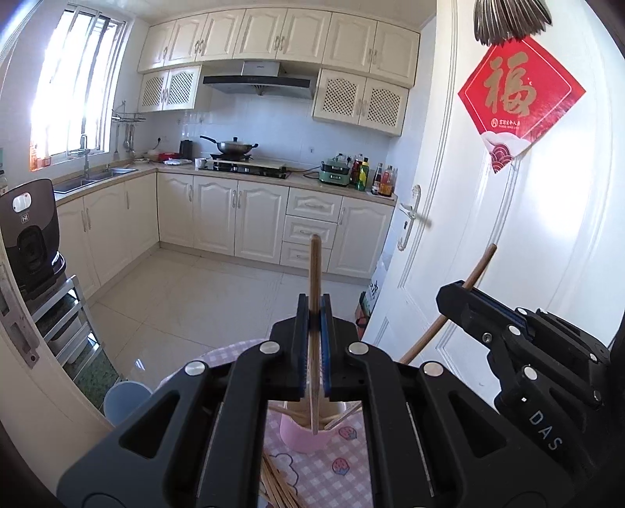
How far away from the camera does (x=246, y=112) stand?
2.00m

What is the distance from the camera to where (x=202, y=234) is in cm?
192.6

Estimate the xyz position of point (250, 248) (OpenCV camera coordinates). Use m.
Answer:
(-0.529, 0.066, 1.960)

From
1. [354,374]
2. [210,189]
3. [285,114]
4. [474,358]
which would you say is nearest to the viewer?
[354,374]

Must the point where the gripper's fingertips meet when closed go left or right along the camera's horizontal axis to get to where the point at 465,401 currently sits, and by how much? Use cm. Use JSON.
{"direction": "right", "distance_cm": 4.4}

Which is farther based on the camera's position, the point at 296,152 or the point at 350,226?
the point at 296,152

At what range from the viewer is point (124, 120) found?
155.1cm

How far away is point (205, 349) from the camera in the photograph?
3.746 feet

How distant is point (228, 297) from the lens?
159.7cm

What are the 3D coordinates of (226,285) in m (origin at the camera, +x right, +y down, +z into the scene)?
(-0.660, 0.335, 1.709)

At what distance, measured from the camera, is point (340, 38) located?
4.580 ft

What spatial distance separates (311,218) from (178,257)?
1.23 meters

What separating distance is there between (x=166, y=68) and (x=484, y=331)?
104.85 inches

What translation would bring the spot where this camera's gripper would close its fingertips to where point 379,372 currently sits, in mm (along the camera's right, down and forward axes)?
(20, 6, -66)

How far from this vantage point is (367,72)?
4.961 ft

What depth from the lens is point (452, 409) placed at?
45 millimetres

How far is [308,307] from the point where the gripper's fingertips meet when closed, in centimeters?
2.1

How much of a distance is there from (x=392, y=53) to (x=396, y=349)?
79.94 inches

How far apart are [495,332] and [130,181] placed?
2.02 m

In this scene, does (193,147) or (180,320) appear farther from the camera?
(193,147)

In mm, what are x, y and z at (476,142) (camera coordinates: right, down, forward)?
(424, -258, 491)

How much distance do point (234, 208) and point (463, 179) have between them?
1.65 m

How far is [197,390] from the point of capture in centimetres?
5.4

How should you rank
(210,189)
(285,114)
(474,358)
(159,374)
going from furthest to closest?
(285,114)
(210,189)
(159,374)
(474,358)

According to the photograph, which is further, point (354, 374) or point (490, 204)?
point (490, 204)

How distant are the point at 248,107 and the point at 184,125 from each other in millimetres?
727

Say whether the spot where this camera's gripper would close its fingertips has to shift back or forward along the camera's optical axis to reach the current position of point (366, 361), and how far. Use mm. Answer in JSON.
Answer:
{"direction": "back", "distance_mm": 60}
